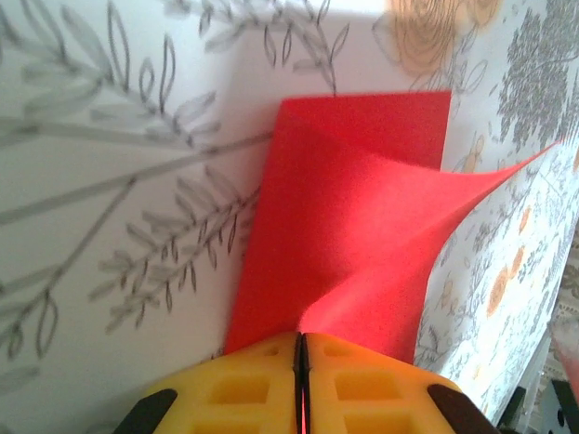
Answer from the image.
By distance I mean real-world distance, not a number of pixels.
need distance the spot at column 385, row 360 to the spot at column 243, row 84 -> 6.0 cm
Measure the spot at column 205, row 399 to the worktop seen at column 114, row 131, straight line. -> 4.6 cm
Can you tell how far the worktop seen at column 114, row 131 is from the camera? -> 5.2 cm
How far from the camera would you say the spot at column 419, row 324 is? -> 15.9 cm
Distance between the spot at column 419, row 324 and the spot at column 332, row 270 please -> 8.4 cm
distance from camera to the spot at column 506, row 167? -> 19.3 cm
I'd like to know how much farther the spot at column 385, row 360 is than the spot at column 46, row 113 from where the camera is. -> 2.6 cm
